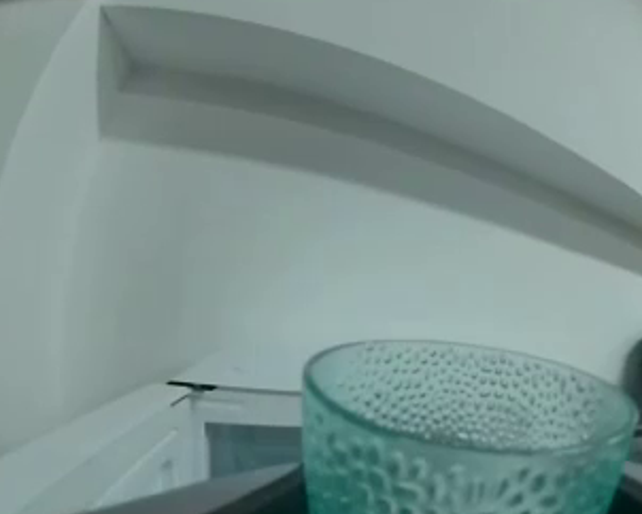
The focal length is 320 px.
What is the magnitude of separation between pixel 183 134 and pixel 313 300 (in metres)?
0.363

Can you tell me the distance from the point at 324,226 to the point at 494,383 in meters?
0.509

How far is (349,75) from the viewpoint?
0.529 m

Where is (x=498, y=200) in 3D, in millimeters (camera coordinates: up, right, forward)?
(138, 378, 637)

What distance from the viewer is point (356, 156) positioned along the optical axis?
0.610 metres

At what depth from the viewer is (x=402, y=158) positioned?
62.1 cm

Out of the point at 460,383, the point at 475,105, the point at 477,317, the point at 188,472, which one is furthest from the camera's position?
the point at 477,317

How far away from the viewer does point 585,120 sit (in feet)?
1.725

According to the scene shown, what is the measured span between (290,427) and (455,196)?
540 millimetres

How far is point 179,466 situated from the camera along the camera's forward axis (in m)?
0.226

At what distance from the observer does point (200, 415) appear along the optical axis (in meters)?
0.257

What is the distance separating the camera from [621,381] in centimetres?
61.0

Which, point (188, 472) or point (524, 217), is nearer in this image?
point (188, 472)

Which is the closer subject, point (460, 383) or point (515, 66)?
point (460, 383)

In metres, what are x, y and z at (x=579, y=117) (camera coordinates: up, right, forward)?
(0.335, 0.517, 0.524)

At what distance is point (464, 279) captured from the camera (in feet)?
1.961

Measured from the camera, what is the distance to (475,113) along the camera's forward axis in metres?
0.522

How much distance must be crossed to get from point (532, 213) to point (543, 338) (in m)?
0.310

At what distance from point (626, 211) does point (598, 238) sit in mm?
122

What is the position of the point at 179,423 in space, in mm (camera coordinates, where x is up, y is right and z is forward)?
(-114, -110, 227)

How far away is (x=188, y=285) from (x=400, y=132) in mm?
472

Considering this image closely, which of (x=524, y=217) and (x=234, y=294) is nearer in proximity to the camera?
(x=234, y=294)

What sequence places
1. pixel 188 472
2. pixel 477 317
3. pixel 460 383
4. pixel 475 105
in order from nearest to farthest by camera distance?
1. pixel 460 383
2. pixel 188 472
3. pixel 475 105
4. pixel 477 317
